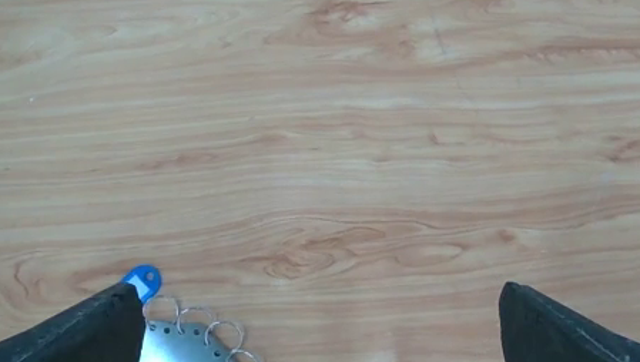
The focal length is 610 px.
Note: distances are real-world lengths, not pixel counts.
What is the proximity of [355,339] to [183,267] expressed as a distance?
0.12 metres

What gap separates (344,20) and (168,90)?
140mm

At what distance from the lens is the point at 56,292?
1.308 ft

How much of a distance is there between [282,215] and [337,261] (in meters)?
0.05

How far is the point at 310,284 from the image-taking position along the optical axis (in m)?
0.39

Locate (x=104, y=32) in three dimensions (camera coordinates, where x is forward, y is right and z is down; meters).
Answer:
(0.472, -0.163, -0.112)

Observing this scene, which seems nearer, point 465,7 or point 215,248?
point 215,248

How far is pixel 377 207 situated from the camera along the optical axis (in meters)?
0.41

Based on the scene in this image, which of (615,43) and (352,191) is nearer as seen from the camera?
(352,191)

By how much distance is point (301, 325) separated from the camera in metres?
0.38

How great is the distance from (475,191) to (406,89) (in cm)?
9.0

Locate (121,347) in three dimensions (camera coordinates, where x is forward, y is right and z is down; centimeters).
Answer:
(13.0, -4.3, 3.6)

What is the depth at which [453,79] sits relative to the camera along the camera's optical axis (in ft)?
1.46

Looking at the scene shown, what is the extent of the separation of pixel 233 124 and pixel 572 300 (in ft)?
0.84

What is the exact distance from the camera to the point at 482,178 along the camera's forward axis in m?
0.42

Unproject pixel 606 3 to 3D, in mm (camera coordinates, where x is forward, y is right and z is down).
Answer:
(464, 214, -132)

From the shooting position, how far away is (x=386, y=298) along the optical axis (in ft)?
1.28

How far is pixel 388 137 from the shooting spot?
431 mm

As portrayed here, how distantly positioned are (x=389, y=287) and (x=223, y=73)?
0.648ft

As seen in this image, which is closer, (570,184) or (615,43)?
(570,184)

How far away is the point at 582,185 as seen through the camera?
41.2 cm
